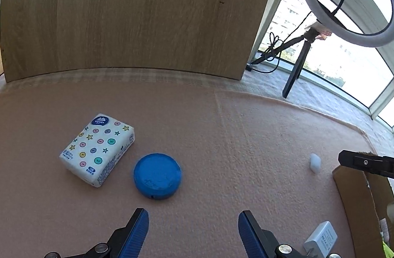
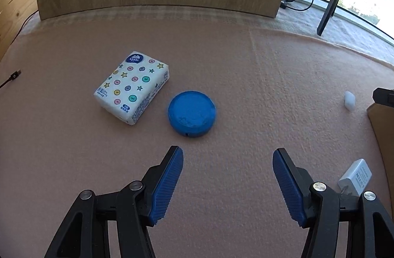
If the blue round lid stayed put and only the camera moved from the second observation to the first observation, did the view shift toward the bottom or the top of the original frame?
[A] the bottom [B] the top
[B] the top
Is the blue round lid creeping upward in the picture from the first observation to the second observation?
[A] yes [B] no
[A] yes
